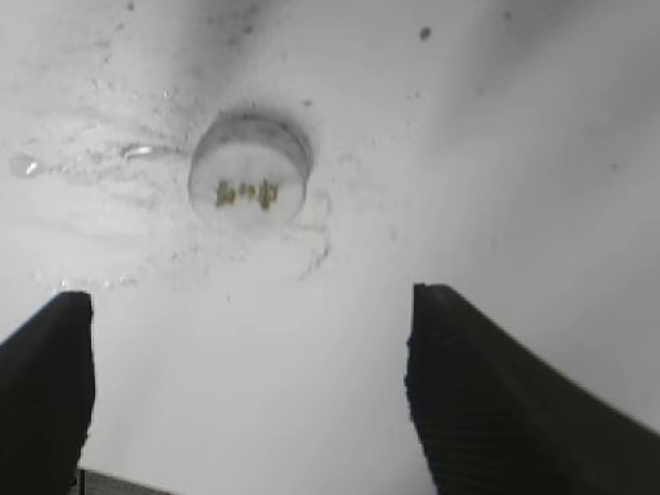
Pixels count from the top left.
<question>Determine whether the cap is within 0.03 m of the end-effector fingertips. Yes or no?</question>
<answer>no</answer>
